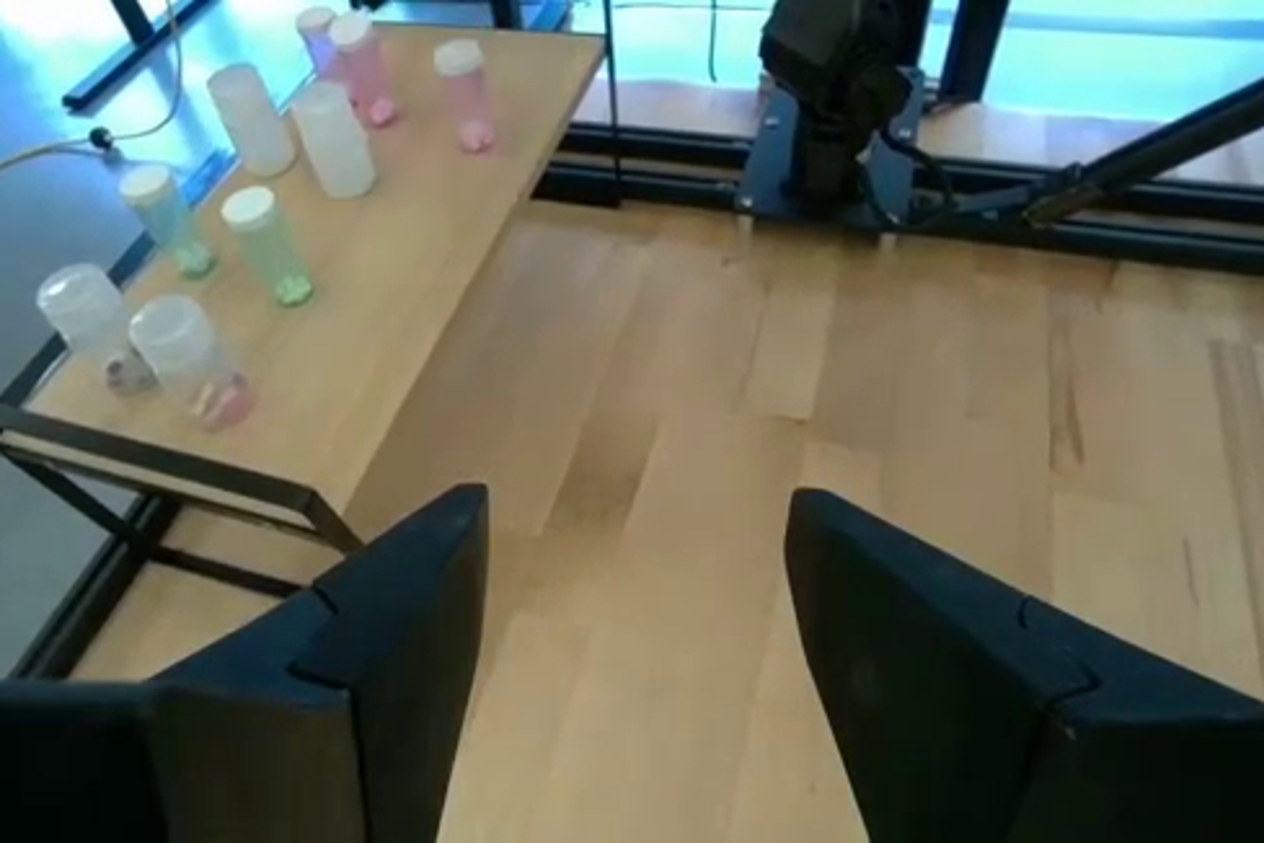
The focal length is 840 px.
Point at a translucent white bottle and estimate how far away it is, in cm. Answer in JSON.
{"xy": [78, 298], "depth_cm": 38.7}
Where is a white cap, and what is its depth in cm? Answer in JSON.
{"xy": [458, 55], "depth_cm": 50.8}
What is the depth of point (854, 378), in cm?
55.4
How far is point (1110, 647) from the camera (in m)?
0.063
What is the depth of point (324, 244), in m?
0.479
